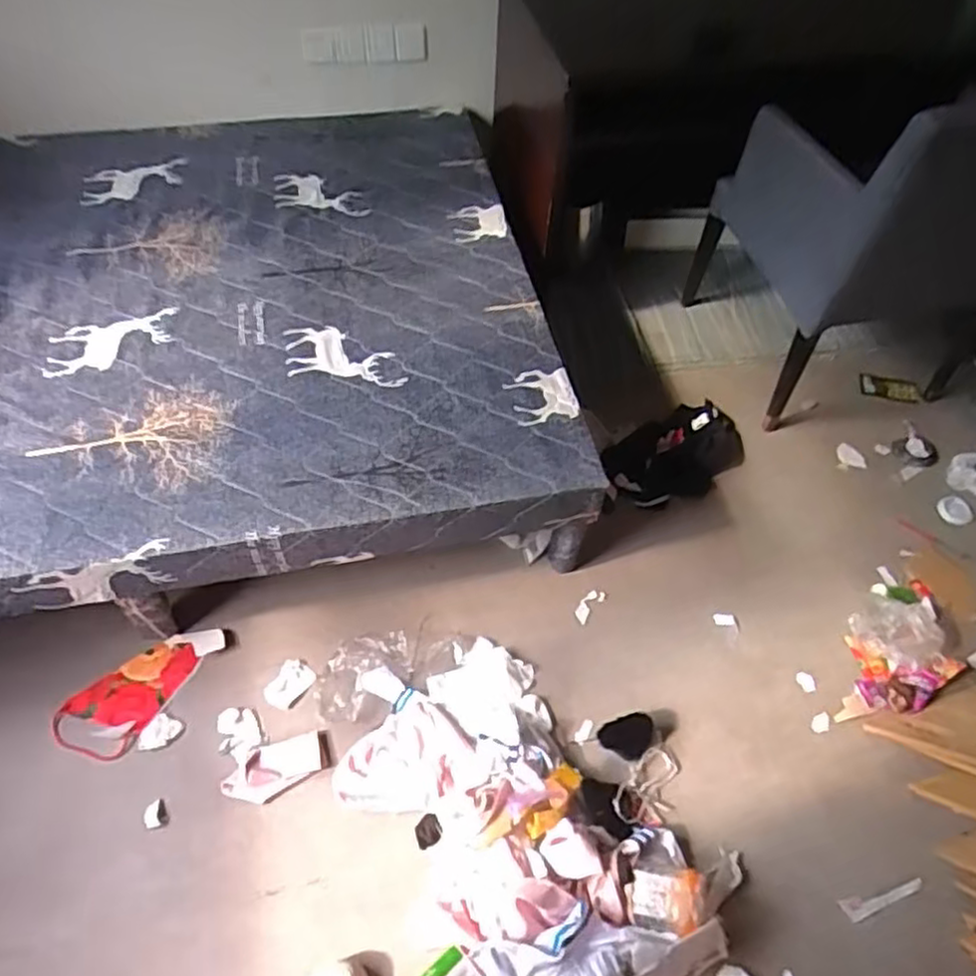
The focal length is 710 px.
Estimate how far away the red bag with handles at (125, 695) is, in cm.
150.0
